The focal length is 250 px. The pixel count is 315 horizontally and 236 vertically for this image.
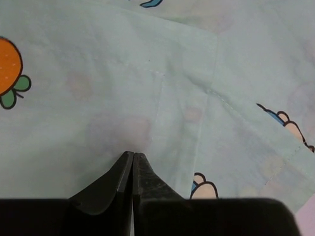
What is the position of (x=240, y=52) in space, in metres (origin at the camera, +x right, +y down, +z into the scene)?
(0.049, -0.039, 0.153)

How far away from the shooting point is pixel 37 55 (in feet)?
0.44

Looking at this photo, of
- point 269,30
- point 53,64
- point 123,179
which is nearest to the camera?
point 123,179

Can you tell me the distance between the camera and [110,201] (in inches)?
2.91

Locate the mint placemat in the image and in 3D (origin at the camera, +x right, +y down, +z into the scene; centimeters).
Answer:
[65, 101], at (-5.2, -0.9, 13.6)

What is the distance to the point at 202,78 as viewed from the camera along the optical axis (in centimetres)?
14.9

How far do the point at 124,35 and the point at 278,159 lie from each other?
0.12 m

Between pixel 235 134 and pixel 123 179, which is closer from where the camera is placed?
pixel 123 179

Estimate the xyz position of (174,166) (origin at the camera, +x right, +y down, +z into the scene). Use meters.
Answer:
(0.010, 0.029, 0.146)

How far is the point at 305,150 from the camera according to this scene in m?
0.16

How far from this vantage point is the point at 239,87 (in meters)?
0.15

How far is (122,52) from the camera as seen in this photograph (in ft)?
0.46

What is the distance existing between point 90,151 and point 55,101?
0.03 m

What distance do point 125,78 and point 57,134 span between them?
50 millimetres

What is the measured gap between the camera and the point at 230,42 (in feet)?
0.50

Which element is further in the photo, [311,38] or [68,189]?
[311,38]

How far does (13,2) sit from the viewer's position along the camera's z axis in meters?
0.13

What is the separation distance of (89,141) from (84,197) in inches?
2.49
